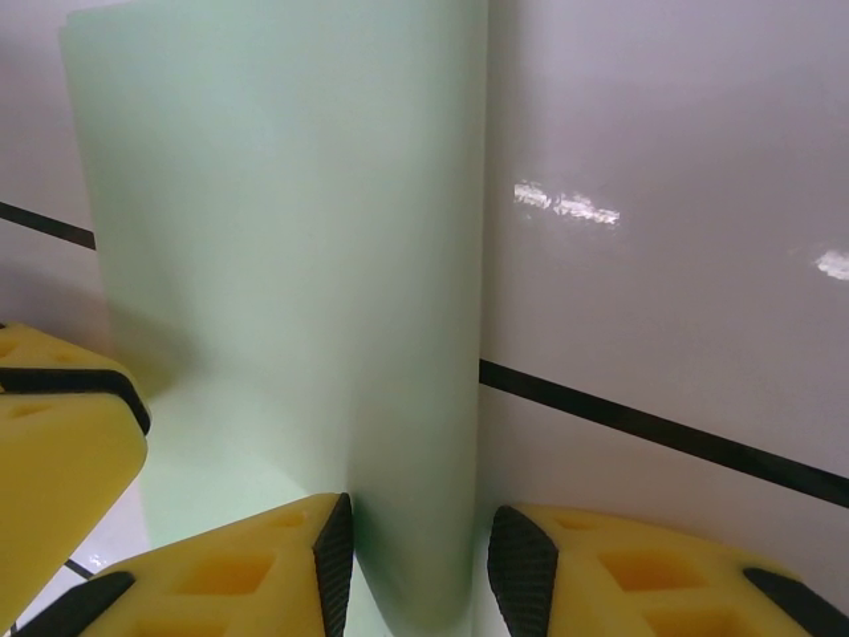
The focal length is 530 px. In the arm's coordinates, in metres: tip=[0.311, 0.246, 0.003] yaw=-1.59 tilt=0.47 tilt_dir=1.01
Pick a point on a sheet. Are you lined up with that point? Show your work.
Sheet: at (292, 266)
Spot straight below the gripper: (435, 517)
Offset right in the picture ≈ -0.022 m
Offset up in the picture ≈ 0.045 m
Picture right, in the arm's axes = (cos(yaw), sin(yaw)) = (cos(-1.59), sin(-1.59)) = (-0.019, -1.000)
Picture up, in the arm's axes = (-sin(yaw), cos(yaw)) = (1.000, -0.019)
Move = offset right × picture right + offset up × picture up = -0.022 × (-0.019, -1.000) + 0.045 × (1.000, -0.019) = (0.045, 0.021) m
Goal = tip + move = (0.311, 0.246) + (0.045, 0.021) = (0.356, 0.267) m
Length of the move = √(0.045² + 0.021²) = 0.050 m
Lined up (within 0.02 m)? 0.050 ≥ 0.02, so no
